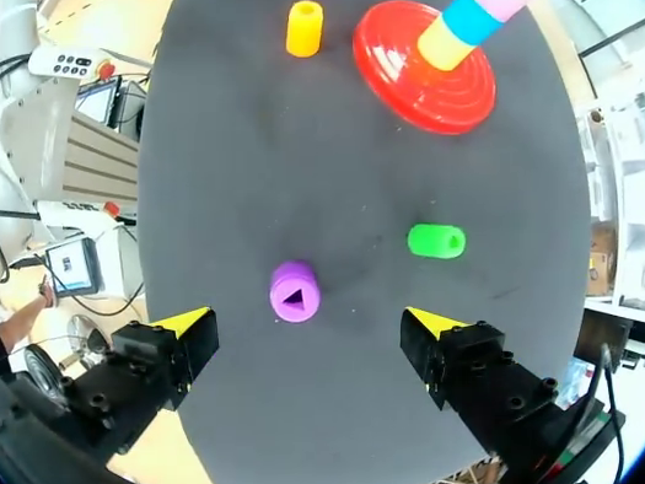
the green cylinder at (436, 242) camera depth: 18 cm
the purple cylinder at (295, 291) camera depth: 17 cm
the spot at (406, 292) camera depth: 23 cm
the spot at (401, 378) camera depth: 24 cm
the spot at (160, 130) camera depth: 19 cm
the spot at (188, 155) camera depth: 20 cm
